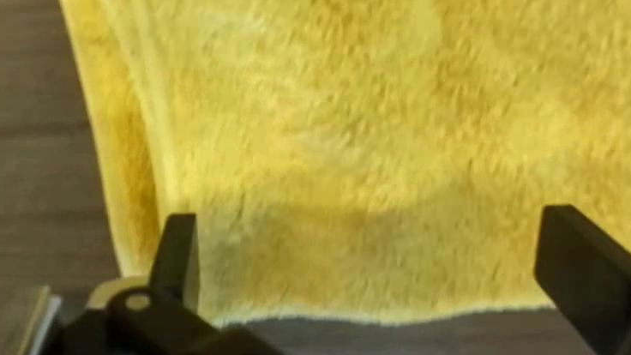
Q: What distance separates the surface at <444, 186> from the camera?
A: 19.4cm
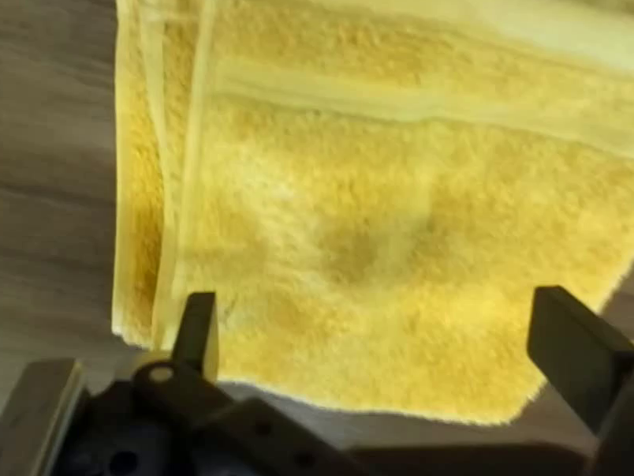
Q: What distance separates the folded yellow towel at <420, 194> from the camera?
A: 18.1cm
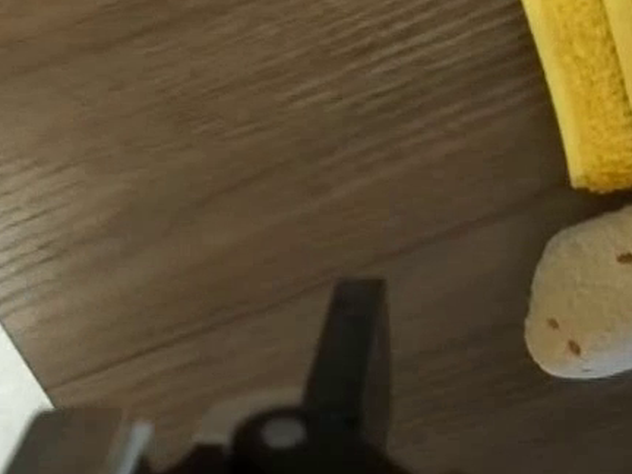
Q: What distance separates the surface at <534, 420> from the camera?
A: 31.8cm
